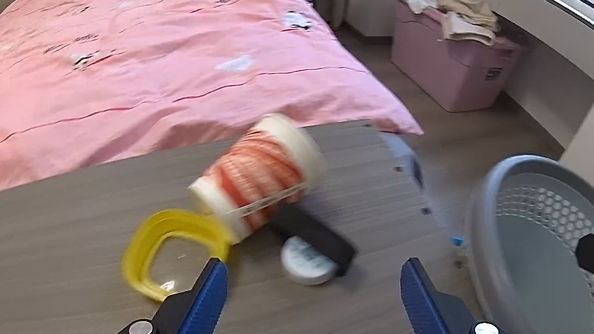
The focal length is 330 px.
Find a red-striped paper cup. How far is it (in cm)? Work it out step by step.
Pixel: (275, 162)
Endpoints: (216, 218), (308, 136)
Span in the image = sqrt((308 - 216)^2 + (218 - 136)^2) = 123 px
Real span: about 8.4 cm
Depth = focal length * real span / span in the image = 330 * 8.4 / 123 = 22.5 cm
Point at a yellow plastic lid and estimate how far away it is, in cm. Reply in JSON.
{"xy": [167, 224], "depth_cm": 23.4}
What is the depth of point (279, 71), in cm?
59.1
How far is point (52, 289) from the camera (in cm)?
18.8
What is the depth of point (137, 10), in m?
0.874
